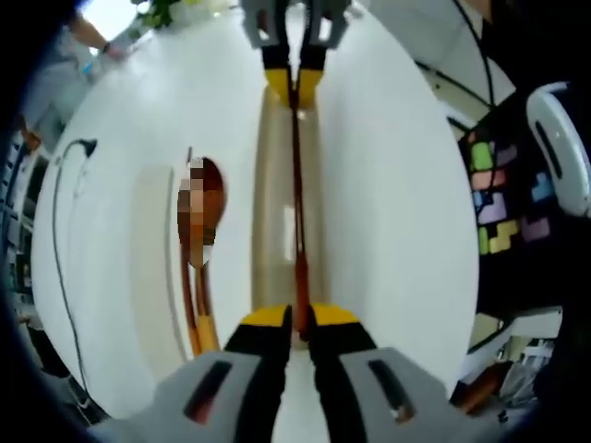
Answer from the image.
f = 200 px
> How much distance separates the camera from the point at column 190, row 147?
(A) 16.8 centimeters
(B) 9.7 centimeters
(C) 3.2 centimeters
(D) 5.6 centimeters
(A)
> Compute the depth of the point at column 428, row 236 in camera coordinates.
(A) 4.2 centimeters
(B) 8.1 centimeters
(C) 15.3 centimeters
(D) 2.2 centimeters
(C)
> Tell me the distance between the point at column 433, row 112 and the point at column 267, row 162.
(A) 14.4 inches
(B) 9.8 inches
(B)
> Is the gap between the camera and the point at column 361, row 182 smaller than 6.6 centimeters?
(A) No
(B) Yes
(A)
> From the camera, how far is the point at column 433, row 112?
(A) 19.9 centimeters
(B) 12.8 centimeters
(A)
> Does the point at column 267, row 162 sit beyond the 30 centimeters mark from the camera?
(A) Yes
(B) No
(B)
